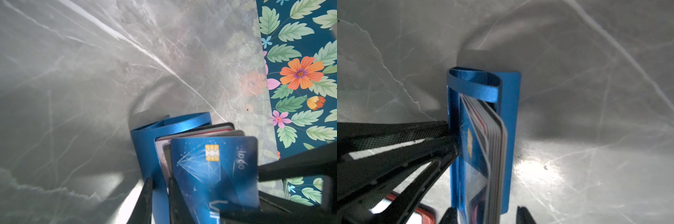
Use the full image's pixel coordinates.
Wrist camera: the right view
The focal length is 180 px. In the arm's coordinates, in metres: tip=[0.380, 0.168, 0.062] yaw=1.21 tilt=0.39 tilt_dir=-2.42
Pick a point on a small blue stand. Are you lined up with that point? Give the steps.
Small blue stand: at (512, 124)
Where the gripper would land: (502, 169)
Gap right in the image: about 0.005 m
Gap up in the image: about 0.034 m
Image right, in the arm's axes = (cos(yaw), sin(yaw)) = (cos(1.21), sin(1.21)) = (0.353, 0.936)
Image up, in the arm's axes = (-sin(yaw), cos(yaw)) = (-0.936, 0.353)
Move = gap right * image right + gap up * image up = 0.005 * (0.353, 0.936) + 0.034 * (-0.936, 0.353) = (-0.030, 0.017) m
Target = tip + move = (0.380, 0.168) + (-0.030, 0.017) = (0.350, 0.185) m
Distance to move = sqrt((-0.030)^2 + 0.017^2) = 0.034 m
Lined up (within 0.02 m)? 0.034 >= 0.02, so no
